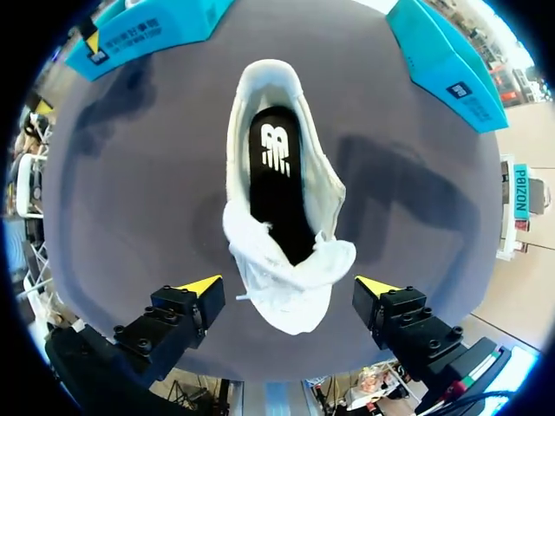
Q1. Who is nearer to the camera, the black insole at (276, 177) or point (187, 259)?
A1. The black insole at (276, 177)

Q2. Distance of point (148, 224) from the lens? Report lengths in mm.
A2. 202 mm

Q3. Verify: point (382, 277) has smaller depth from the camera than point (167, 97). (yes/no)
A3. No

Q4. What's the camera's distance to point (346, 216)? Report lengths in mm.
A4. 241 mm

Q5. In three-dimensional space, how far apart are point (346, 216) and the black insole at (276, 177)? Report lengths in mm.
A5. 116 mm

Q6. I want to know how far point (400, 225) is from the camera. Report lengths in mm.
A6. 257 mm

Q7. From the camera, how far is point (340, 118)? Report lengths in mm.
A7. 229 mm

